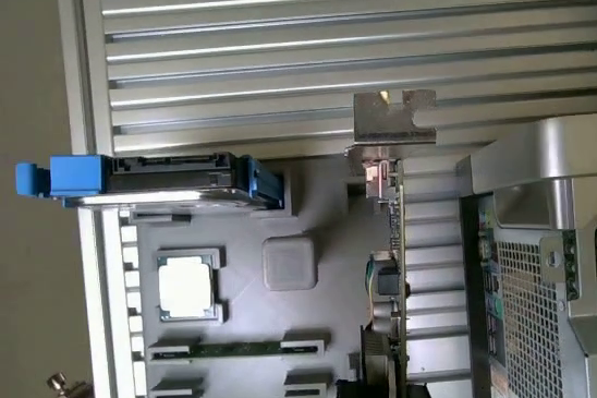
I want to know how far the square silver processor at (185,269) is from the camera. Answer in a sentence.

From the lens, the square silver processor at (185,269) is about 35.7 centimetres away.

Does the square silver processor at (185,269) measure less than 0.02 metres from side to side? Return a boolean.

false

